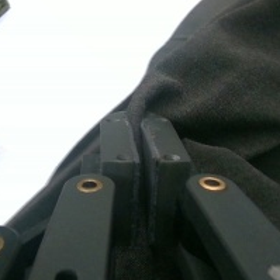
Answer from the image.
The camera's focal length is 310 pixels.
(1) Of the spot at pixel x=69, y=49 and the spot at pixel x=16, y=277, which lies nearer to the camera? Format: JSON
Solution: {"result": "spot at pixel x=16, y=277"}
(2) the camera and the spot at pixel x=76, y=30 less than 740 millimetres apart? Format: JSON
Solution: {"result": true}
(3) Let me know the depth of the spot at pixel x=233, y=214. In mm, please. Format: JSON
Solution: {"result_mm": 68}
(4) Distance, the spot at pixel x=141, y=244 to the spot at pixel x=233, y=214 in mm? Format: JSON
Solution: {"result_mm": 42}
(5) Which is farther away in this picture, the spot at pixel x=141, y=244 or the spot at pixel x=199, y=193? Format: JSON
Solution: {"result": "spot at pixel x=141, y=244"}
